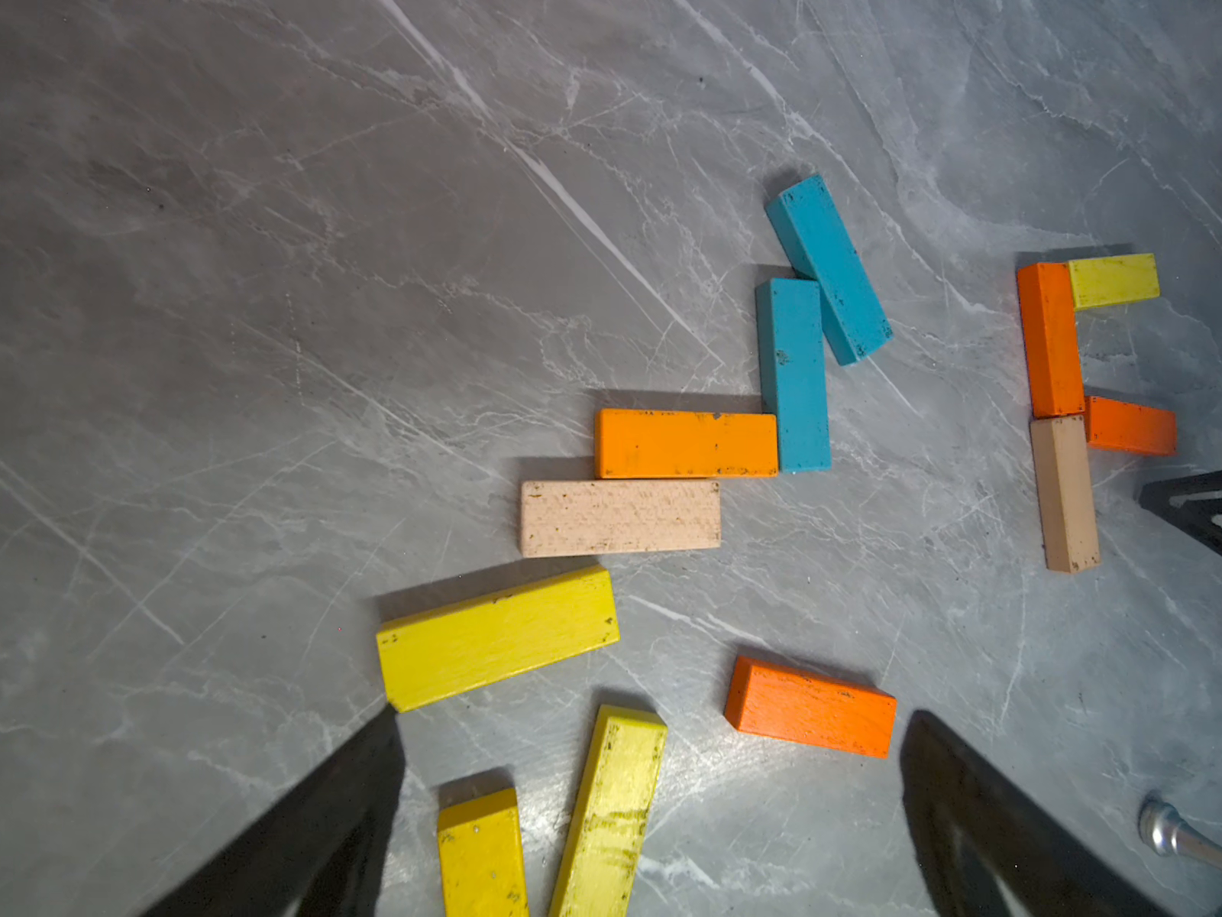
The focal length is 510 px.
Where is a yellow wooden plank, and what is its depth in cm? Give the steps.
Pixel: (482, 861)
Edge pixels: (440, 860), (521, 852)
Size in pixels = √((521 - 440)² + (860 - 852)²) = 81 px
Actual size ≈ 2.9 cm
Depth = focal length · actual size / size in pixels = 510 · 2.9 / 81 = 18.3 cm
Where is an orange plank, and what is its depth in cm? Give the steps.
Pixel: (1047, 300)
Edge pixels: (1042, 264), (1059, 416)
Size in pixels = √((1059 - 1042)² + (416 - 264)²) = 153 px
Actual size ≈ 8.9 cm
Depth = focal length · actual size / size in pixels = 510 · 8.9 / 153 = 29.7 cm
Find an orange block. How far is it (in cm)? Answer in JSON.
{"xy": [792, 704], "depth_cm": 24.0}
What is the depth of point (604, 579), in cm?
21.3
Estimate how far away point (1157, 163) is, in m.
0.386
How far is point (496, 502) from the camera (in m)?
0.215
